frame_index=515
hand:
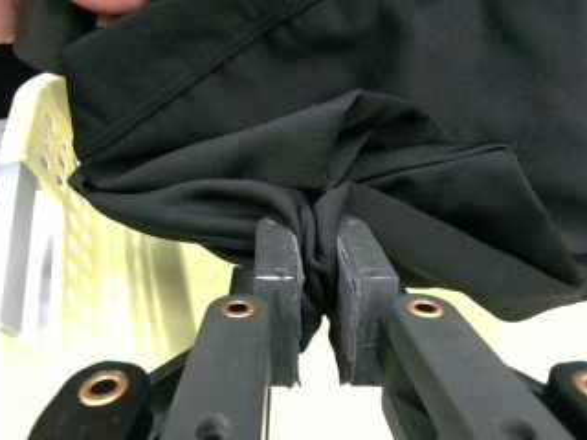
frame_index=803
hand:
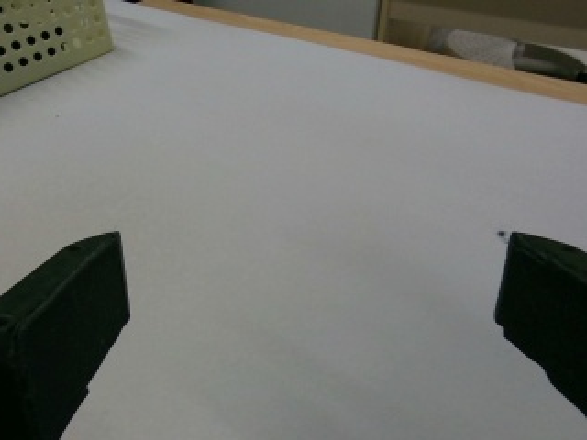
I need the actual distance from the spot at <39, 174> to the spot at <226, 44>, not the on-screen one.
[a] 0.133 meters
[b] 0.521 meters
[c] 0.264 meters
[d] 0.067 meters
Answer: [c] 0.264 meters
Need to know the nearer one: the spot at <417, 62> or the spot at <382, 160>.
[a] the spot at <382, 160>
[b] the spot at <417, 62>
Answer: [a] the spot at <382, 160>
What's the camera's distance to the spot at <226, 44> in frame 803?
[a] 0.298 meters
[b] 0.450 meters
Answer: [b] 0.450 meters
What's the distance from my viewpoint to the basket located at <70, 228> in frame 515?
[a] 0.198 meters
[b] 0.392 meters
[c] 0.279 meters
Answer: [a] 0.198 meters
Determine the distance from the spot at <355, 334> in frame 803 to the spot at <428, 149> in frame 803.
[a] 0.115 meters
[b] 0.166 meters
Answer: [b] 0.166 meters
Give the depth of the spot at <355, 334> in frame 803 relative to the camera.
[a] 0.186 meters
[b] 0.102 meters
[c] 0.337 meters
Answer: [a] 0.186 meters
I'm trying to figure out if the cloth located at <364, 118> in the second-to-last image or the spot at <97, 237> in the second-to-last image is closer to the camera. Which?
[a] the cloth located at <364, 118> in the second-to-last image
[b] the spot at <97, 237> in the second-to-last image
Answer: [a] the cloth located at <364, 118> in the second-to-last image
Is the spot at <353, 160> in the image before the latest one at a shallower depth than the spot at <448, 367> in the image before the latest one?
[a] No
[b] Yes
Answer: [a] No
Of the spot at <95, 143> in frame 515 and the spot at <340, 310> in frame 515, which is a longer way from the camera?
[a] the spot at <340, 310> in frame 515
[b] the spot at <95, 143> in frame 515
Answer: [b] the spot at <95, 143> in frame 515
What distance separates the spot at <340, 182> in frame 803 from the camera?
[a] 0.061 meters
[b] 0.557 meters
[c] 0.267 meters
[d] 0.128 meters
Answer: [c] 0.267 meters
